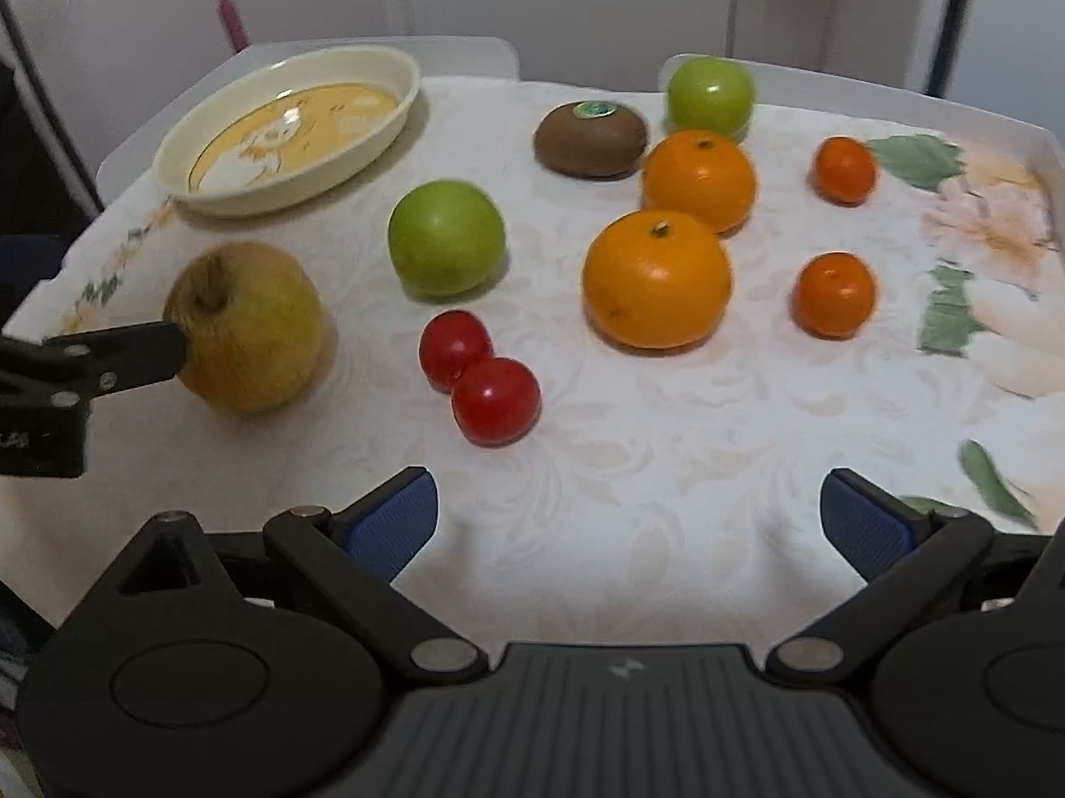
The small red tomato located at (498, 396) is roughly 0.033 metres across.
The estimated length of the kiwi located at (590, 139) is 0.065 metres.
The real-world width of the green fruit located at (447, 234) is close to 0.053 metres.
